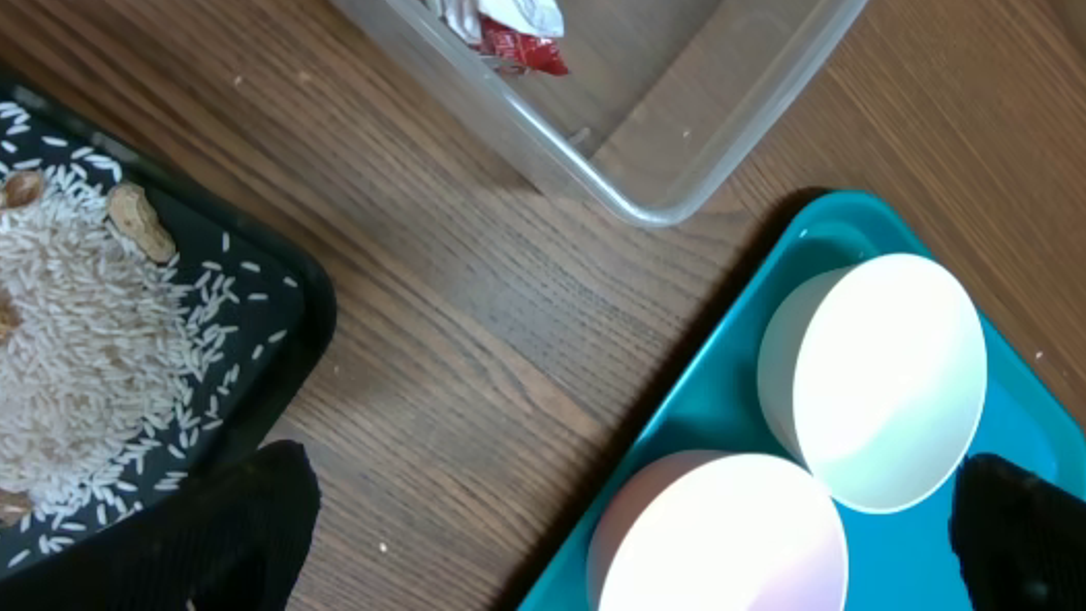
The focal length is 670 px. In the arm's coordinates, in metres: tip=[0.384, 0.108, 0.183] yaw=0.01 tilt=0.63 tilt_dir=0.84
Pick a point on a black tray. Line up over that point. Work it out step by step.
Black tray: pixel (201, 219)
Spot straight below the gripper: (424, 320)
Offset right in the picture ≈ -0.075 m
Offset up in the picture ≈ 0.039 m
Picture right, in the arm's axes = (cos(yaw), sin(yaw)) = (cos(0.01), sin(0.01)) = (1.000, 0.010)
Picture up, in the arm's axes = (-sin(yaw), cos(yaw)) = (-0.010, 1.000)
Move = offset right × picture right + offset up × picture up = -0.075 × (1.000, 0.010) + 0.039 × (-0.010, 1.000) = (-0.075, 0.038) m
New position = tip + move = (0.384, 0.108) + (-0.075, 0.038) = (0.309, 0.146) m
Distance to move = √((-0.075)² + 0.038²) = 0.084 m
Lined up already (within 0.02 m)? 0.084 ≥ 0.02, so no
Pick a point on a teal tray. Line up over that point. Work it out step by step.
Teal tray: pixel (847, 230)
Spot straight below the gripper: (424, 320)
Offset right in the picture ≈ 0.211 m
Offset up in the picture ≈ 0.038 m
Picture right, in the arm's axes = (cos(yaw), sin(yaw)) = (cos(0.01), sin(0.01)) = (1.000, 0.010)
Picture up, in the arm's axes = (-sin(yaw), cos(yaw)) = (-0.010, 1.000)
Move = offset right × picture right + offset up × picture up = 0.211 × (1.000, 0.010) + 0.038 × (-0.010, 1.000) = (0.211, 0.040) m
New position = tip + move = (0.384, 0.108) + (0.211, 0.040) = (0.595, 0.148) m
Distance to move = √(0.211² + 0.040²) = 0.215 m
Lined up already (within 0.02 m)? 0.215 ≥ 0.02, so no
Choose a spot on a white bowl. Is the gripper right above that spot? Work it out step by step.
White bowl: pixel (719, 539)
Spot straight below the gripper: (424, 320)
Offset right in the picture ≈ 0.123 m
Offset up in the picture ≈ -0.101 m
Picture right, in the arm's axes = (cos(yaw), sin(yaw)) = (cos(0.01), sin(0.01)) = (1.000, 0.010)
Picture up, in the arm's axes = (-sin(yaw), cos(yaw)) = (-0.010, 1.000)
Move = offset right × picture right + offset up × picture up = 0.123 × (1.000, 0.010) + (-0.101) × (-0.010, 1.000) = (0.124, -0.100) m
New position = tip + move = (0.384, 0.108) + (0.124, -0.100) = (0.508, 0.008) m
Distance to move = √(0.124² + (-0.100)²) = 0.159 m
Lined up (within 0.02 m)? 0.159 ≥ 0.02, so no
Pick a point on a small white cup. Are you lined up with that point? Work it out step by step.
Small white cup: pixel (874, 349)
Spot straight below the gripper: (424, 320)
Offset right in the picture ≈ 0.220 m
Offset up in the picture ≈ -0.024 m
Picture right, in the arm's axes = (cos(yaw), sin(yaw)) = (cos(0.01), sin(0.01)) = (1.000, 0.010)
Picture up, in the arm's axes = (-sin(yaw), cos(yaw)) = (-0.010, 1.000)
Move = offset right × picture right + offset up × picture up = 0.220 × (1.000, 0.010) + (-0.024) × (-0.010, 1.000) = (0.220, -0.022) m
New position = tip + move = (0.384, 0.108) + (0.220, -0.022) = (0.604, 0.086) m
Distance to move = √(0.220² + (-0.022)²) = 0.221 m
Lined up (within 0.02 m)? 0.221 ≥ 0.02, so no
